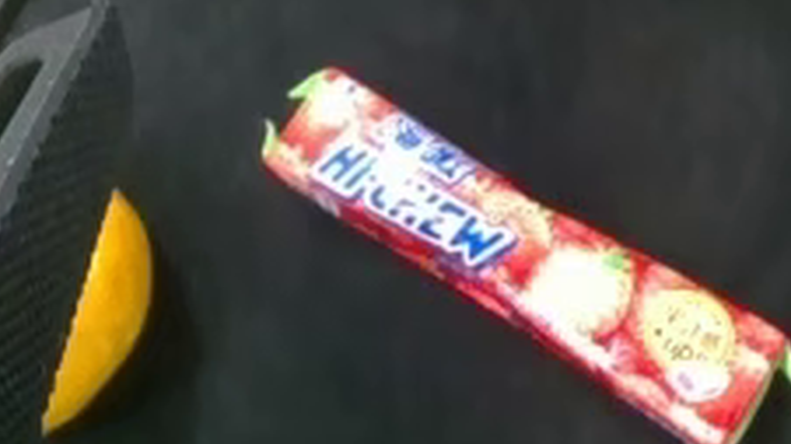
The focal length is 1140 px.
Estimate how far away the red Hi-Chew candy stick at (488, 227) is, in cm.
26.3
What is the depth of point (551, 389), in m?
0.259
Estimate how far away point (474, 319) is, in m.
0.268
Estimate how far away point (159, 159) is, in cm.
29.5
